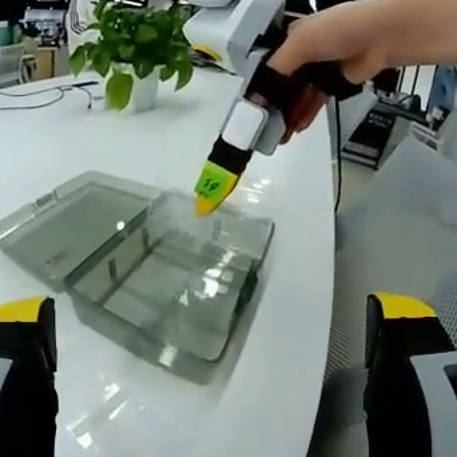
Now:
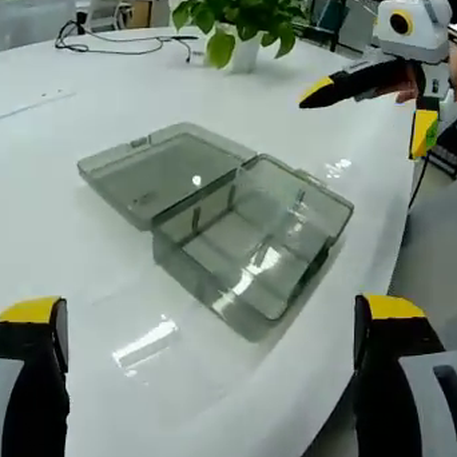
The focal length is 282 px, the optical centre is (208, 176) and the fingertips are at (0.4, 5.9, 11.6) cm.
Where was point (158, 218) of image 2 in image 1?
[70, 277]
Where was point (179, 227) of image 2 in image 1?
[96, 283]
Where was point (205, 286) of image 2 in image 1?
[136, 339]
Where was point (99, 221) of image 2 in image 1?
[18, 288]
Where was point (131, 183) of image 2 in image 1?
[41, 244]
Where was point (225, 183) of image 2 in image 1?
[135, 228]
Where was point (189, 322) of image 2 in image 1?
[130, 379]
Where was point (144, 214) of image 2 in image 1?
[57, 275]
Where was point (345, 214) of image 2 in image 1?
[267, 233]
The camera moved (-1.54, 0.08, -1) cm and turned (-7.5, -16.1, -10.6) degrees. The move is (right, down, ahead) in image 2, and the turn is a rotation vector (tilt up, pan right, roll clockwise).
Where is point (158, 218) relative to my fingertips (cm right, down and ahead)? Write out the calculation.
Same point in image 1: (70, 277)
Lens distortion: too large to triangulate
Depth ≈ 20.7 cm
Right of the camera = (x − centre x) × depth ÷ focal length = (158 − 208) × 20.7 ÷ 282 = -3.7 cm
Down from the camera = (y − centre y) × depth ÷ focal length = (218 − 176) × 20.7 ÷ 282 = 3.1 cm
Offset = (right, down, depth) − fingertips = (-3.7, 3.1, 20.7) − (0.4, 5.9, 11.6) = (-4.1, -2.8, 9.1) cm
Is that point where the fingertips would close? no
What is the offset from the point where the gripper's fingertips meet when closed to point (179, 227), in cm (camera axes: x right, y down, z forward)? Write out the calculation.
Same point in image 1: (96, 283)
Lens distortion: too large to triangulate
Depth ≈ 23.2 cm
Right of the camera = (x − centre x) × depth ÷ focal length = (179 − 208) × 23.2 ÷ 282 = -2.4 cm
Down from the camera = (y − centre y) × depth ÷ focal length = (227 − 176) × 23.2 ÷ 282 = 4.2 cm
Offset = (right, down, depth) − fingertips = (-2.4, 4.2, 23.2) − (0.4, 5.9, 11.6) = (-2.8, -1.7, 11.6) cm
Is that point where the fingertips would close? no
